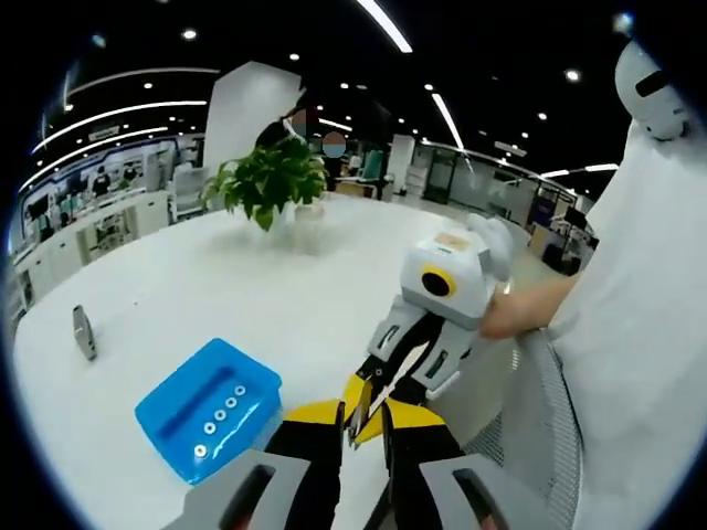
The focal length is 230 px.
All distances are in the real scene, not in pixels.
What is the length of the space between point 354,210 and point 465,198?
4839 mm

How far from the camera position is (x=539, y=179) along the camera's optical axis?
13.327ft

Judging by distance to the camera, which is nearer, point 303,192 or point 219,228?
point 303,192

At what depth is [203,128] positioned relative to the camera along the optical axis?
3058mm

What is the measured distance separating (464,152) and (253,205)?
5.664 meters

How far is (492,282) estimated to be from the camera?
15.9cm

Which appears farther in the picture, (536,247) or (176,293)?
(536,247)

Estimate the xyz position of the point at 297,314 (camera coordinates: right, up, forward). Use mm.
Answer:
(-127, -48, 418)

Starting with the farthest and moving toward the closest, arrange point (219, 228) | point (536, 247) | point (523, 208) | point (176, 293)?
point (523, 208), point (536, 247), point (219, 228), point (176, 293)

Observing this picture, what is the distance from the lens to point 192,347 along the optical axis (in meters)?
0.294

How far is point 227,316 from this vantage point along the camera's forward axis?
37.6cm

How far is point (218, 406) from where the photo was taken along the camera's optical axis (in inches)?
8.82

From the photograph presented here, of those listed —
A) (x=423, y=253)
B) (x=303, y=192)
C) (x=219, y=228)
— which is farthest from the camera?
(x=219, y=228)

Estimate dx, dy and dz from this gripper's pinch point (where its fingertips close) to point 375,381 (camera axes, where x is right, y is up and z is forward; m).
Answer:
(0.004, -0.016, 0.059)

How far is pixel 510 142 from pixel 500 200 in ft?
4.904

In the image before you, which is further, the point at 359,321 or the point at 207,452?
the point at 359,321

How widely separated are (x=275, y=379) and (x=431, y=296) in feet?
0.620

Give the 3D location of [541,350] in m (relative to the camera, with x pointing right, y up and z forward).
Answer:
(0.198, -0.070, 0.200)

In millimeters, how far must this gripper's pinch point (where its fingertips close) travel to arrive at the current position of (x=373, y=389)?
63

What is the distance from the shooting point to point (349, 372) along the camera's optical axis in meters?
0.323

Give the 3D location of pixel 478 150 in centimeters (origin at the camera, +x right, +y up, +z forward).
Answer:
(272.3, 332.4, 441.6)

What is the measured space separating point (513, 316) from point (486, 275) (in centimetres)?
9.7

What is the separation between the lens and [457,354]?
168 millimetres

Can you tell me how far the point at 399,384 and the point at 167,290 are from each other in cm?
54.3

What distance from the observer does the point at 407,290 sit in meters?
0.194

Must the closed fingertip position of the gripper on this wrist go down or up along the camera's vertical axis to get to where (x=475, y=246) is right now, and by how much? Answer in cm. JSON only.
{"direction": "up", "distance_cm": 8.8}

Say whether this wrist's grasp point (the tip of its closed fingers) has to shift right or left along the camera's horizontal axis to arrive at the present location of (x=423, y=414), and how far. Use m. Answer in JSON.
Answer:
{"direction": "right", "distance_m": 0.021}
